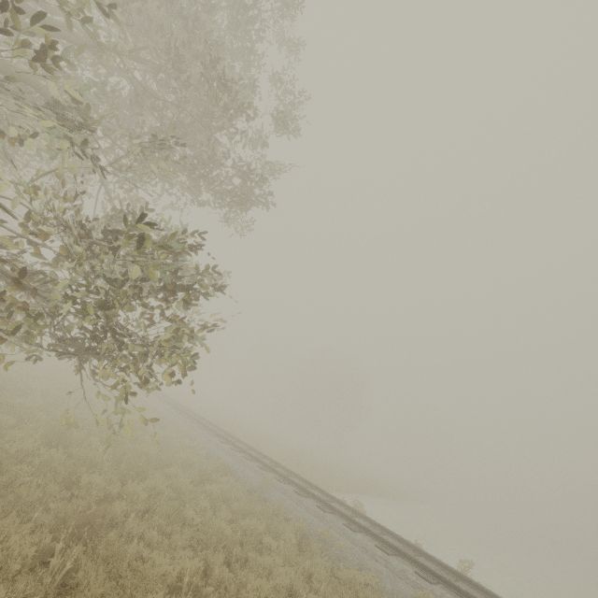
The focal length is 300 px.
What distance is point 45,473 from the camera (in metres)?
6.42

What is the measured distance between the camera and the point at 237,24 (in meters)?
8.64

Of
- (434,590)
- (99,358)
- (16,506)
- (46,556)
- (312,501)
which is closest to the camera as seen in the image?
(46,556)

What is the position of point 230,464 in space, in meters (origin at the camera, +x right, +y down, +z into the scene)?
(-2.92, 7.04, 12.70)

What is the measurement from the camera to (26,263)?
508 centimetres

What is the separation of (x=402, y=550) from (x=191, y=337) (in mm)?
8992

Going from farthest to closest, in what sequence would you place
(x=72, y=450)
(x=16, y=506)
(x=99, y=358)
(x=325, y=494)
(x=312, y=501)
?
(x=325, y=494)
(x=312, y=501)
(x=72, y=450)
(x=99, y=358)
(x=16, y=506)

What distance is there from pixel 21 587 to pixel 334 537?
308 inches

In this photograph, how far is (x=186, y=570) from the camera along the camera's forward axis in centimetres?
509

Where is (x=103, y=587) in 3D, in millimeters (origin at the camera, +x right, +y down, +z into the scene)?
(-2513, 3700, 3838)

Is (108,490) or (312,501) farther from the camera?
(312,501)

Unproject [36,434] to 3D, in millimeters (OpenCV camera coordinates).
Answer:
(-6749, 3501, 7699)

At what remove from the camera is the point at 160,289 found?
17.7 feet

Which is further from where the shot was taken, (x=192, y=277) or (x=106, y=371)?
(x=192, y=277)

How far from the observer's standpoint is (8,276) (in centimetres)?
543

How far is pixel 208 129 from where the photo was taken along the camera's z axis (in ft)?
25.3

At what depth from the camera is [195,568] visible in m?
4.98

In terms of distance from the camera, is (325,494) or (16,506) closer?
(16,506)
